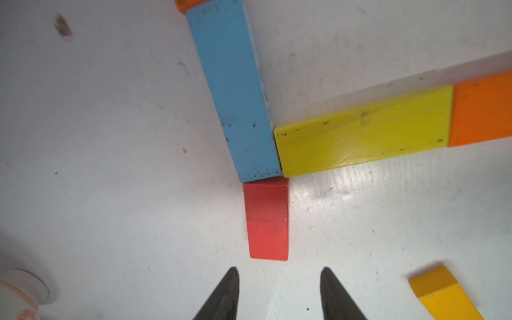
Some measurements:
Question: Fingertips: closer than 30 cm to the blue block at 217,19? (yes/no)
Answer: Yes.

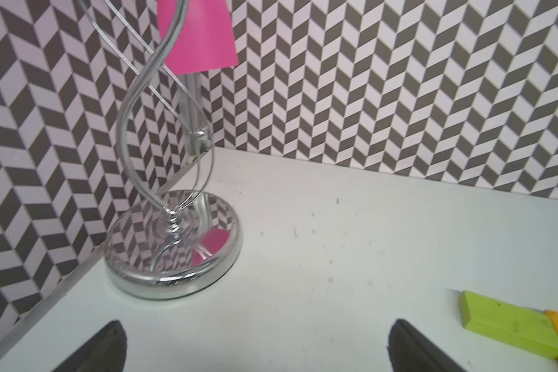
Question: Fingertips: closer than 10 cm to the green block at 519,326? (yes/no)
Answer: No.

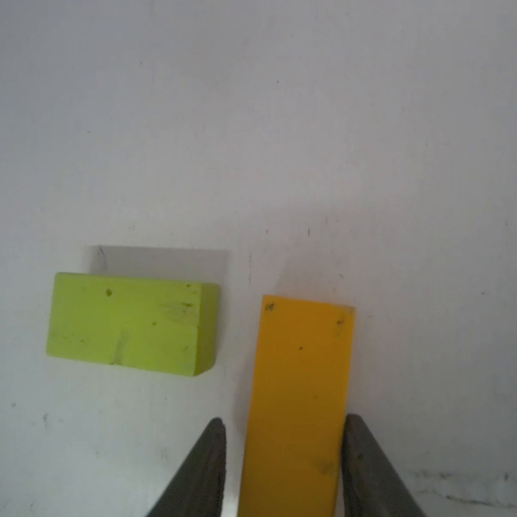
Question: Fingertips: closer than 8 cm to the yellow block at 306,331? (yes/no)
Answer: Yes.

